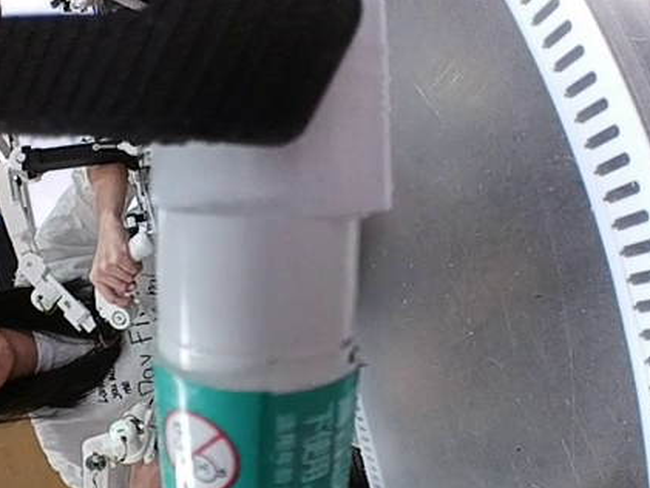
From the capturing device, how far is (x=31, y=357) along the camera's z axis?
0.793 metres

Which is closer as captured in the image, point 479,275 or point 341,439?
point 341,439

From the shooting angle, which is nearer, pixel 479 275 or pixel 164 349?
pixel 164 349

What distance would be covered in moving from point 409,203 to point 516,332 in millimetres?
109

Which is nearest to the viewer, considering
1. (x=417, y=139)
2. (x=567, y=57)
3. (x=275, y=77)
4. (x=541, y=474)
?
(x=275, y=77)

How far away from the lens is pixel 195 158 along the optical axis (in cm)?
4.4

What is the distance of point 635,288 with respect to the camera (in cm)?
18.4

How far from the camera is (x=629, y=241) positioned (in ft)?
0.602

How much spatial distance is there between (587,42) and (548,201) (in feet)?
0.235

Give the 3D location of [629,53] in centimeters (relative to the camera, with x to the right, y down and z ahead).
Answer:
(11.0, -6.9, 16.2)

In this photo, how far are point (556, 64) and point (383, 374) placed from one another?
29.9 centimetres

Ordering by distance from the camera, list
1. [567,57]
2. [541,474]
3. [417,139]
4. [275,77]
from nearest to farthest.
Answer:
[275,77] < [567,57] < [541,474] < [417,139]

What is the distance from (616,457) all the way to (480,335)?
10.8cm

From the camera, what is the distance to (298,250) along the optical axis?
0.046 m

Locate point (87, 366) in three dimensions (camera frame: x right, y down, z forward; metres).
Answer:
(-0.413, 0.212, 0.840)

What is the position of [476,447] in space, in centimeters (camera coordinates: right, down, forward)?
(10.0, 12.7, 31.3)

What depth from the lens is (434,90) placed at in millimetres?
276

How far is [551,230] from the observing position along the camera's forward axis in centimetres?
22.2

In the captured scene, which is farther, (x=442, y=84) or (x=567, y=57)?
(x=442, y=84)

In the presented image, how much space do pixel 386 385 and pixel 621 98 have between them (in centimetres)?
31.2

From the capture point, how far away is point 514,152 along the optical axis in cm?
23.2

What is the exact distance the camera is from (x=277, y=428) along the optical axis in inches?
1.86

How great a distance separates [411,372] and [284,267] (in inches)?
13.99
